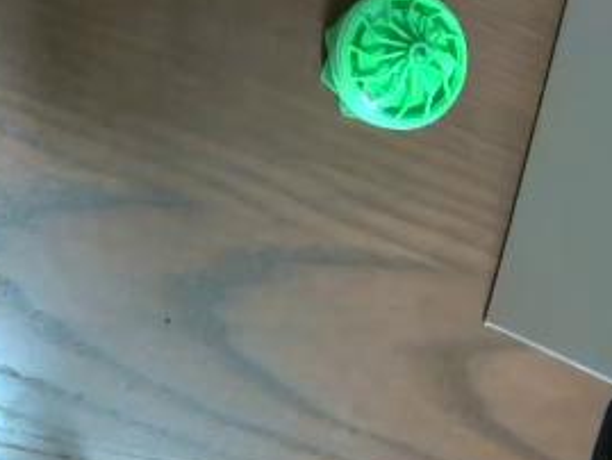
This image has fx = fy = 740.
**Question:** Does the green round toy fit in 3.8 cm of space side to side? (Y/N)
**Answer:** N

